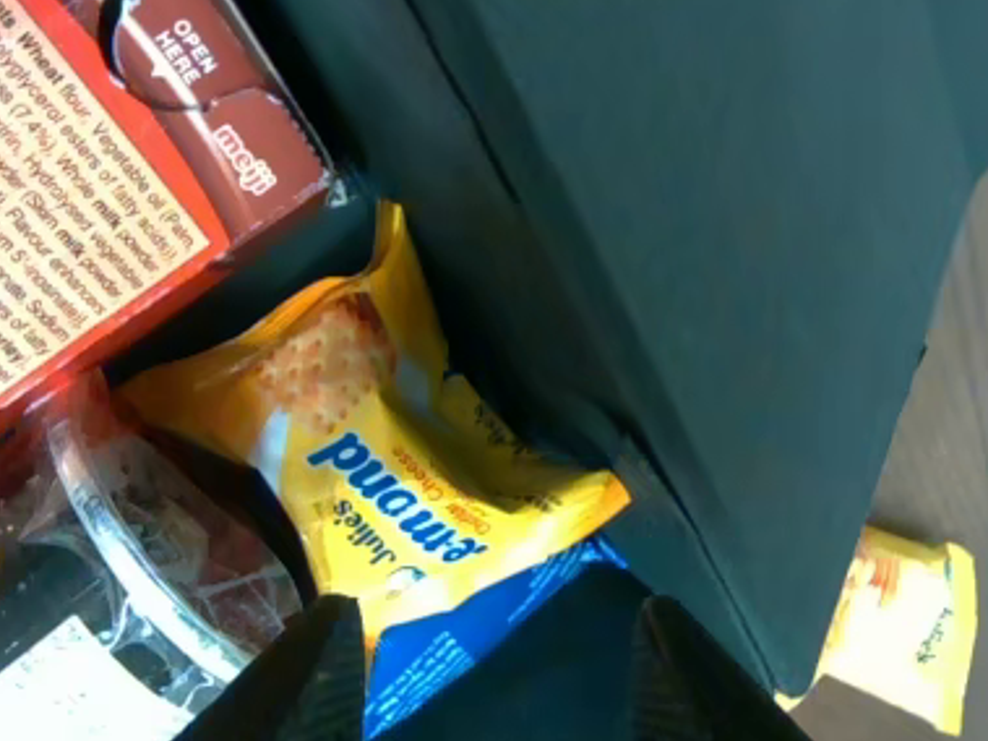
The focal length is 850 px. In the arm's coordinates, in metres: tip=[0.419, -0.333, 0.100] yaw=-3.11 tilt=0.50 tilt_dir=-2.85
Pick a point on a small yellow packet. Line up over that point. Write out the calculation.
Small yellow packet: at (905, 622)
Going straight down, the gripper lands at: (335, 451)
Offset right in the image: about 0.196 m
Offset up in the image: about -0.116 m
Image right, in the arm's axes = (cos(yaw), sin(yaw)) = (cos(-3.11), sin(-3.11)) = (-1.000, -0.032)
Image up, in the arm's axes = (-sin(yaw), cos(yaw)) = (0.032, -1.000)
Move = offset right * image right + offset up * image up = 0.196 * (-1.000, -0.032) + (-0.116) * (0.032, -1.000) = (-0.200, 0.110) m
Goal = tip + move = (0.419, -0.333) + (-0.200, 0.110) = (0.219, -0.223) m
Distance to move = sqrt((-0.200)^2 + 0.110^2) = 0.228 m
Already lined up (within 0.02 m)? 0.228 >= 0.02, so no
